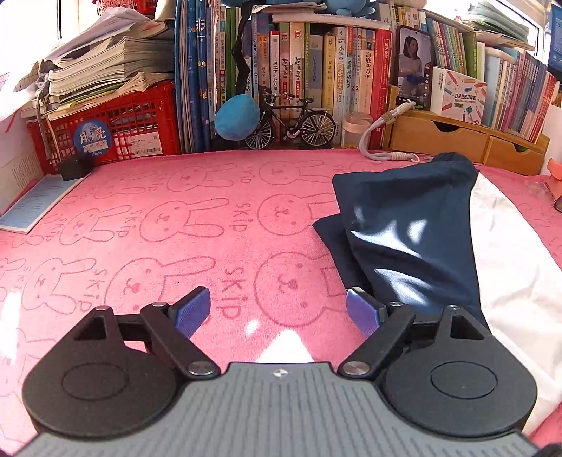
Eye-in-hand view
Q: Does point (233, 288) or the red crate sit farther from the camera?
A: The red crate
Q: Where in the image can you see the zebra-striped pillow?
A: I can't spot any zebra-striped pillow.
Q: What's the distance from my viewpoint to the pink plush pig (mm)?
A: I can't see the pink plush pig here.
